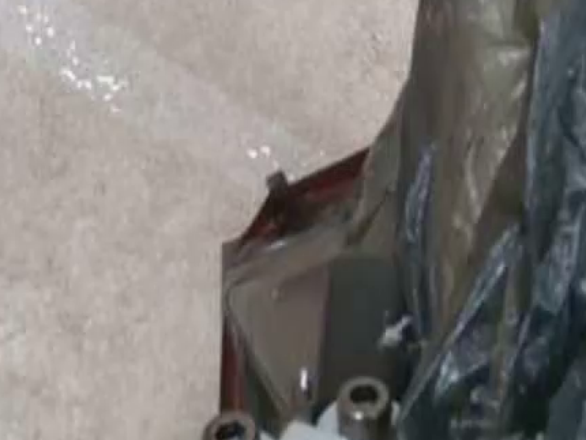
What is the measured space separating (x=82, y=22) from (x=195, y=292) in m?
0.147

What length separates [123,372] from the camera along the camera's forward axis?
0.377m

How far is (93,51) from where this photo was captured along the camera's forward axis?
1.416ft

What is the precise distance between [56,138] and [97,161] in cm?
2.5

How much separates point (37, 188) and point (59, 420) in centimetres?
10.0

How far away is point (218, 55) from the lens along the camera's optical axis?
1.521 feet

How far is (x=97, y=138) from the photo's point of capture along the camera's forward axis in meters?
0.415

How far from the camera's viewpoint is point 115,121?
42.3 centimetres

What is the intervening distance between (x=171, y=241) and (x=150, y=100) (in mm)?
72

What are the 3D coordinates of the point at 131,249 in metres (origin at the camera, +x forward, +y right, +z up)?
(0.400, -0.092, -0.013)

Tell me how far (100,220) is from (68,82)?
0.228ft

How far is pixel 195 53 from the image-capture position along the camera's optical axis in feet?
1.501

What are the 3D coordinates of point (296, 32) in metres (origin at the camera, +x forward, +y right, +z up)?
(0.494, 0.004, 0.102)

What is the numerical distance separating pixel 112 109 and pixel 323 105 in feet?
0.475

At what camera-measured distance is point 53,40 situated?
425 mm

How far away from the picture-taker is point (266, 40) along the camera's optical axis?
18.98 inches

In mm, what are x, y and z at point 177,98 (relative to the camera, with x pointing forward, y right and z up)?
(443, -72, 58)

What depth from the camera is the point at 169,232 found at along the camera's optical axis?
16.20 inches
